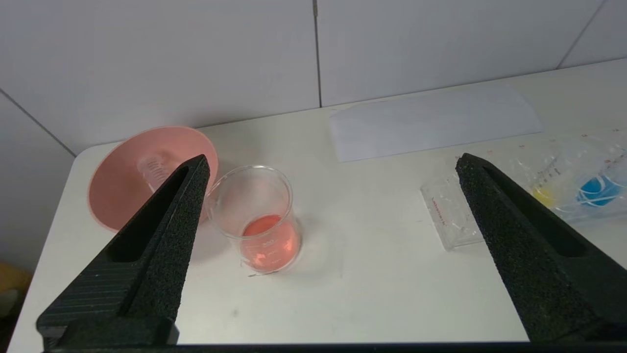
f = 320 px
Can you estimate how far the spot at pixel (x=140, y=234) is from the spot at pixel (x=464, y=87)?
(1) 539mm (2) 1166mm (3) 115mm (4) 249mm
(1) 539mm
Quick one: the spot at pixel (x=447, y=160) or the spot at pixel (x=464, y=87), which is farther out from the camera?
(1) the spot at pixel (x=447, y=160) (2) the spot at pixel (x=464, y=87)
(2) the spot at pixel (x=464, y=87)
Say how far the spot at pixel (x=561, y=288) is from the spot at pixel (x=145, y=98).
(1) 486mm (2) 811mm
(1) 486mm
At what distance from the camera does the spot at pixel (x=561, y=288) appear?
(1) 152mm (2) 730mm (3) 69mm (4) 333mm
(3) 69mm
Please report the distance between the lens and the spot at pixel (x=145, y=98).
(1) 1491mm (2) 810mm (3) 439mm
(3) 439mm
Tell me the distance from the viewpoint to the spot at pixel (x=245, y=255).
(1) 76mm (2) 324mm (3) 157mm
(2) 324mm
